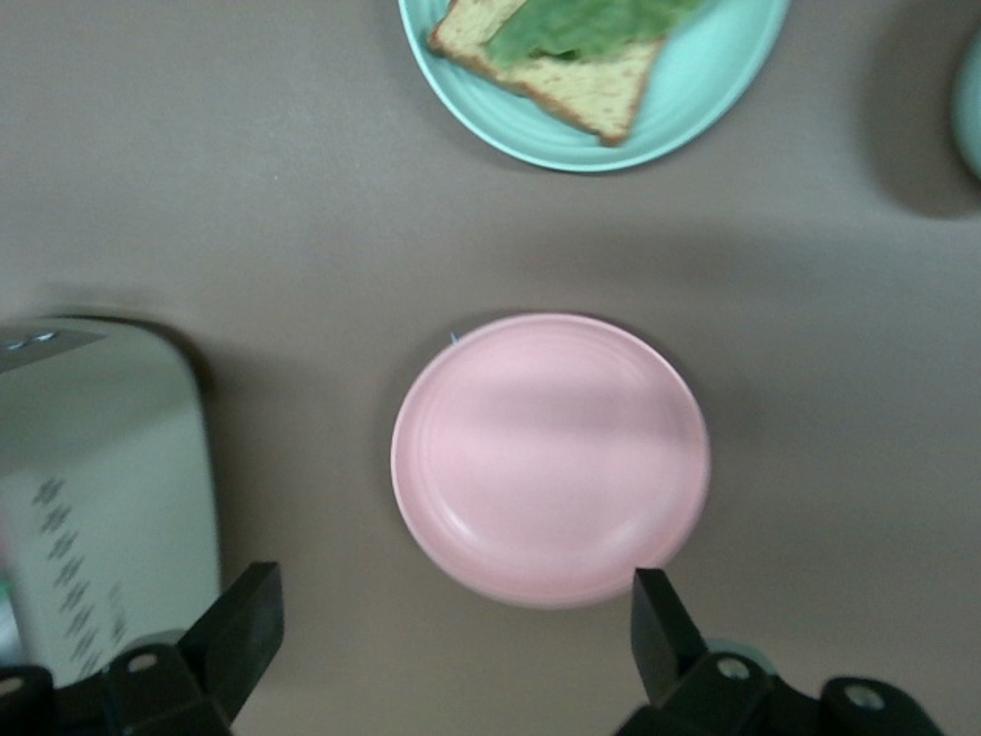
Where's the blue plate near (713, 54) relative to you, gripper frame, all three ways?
Looks like 12.7 cm right, 22.0 cm up and 17.1 cm forward.
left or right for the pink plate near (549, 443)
That's right.
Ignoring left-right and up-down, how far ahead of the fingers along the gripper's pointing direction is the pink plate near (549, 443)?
Around 23.1 cm to go.
